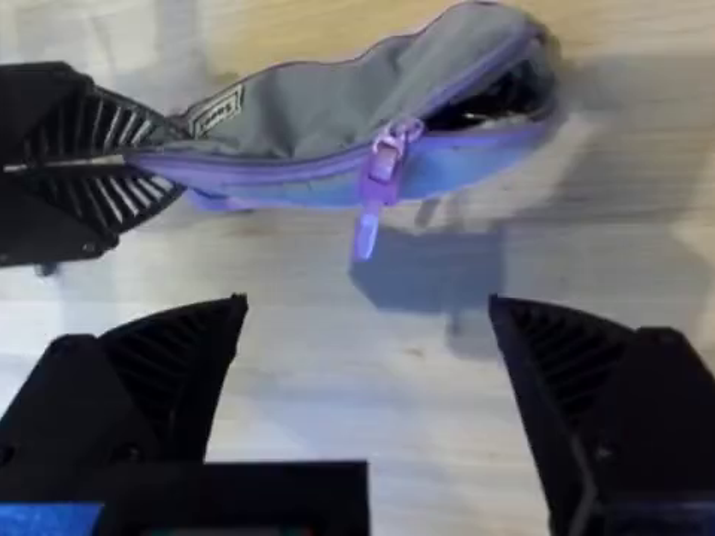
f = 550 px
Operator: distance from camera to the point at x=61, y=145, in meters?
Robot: About 0.247 meters
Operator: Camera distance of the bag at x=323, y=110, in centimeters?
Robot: About 25.2 centimeters
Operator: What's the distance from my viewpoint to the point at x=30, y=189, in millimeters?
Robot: About 241 millimeters
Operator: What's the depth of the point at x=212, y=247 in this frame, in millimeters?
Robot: About 370 millimeters
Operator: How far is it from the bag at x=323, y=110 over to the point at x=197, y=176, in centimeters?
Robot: About 6.6 centimeters
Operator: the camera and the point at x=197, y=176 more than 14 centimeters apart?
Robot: Yes
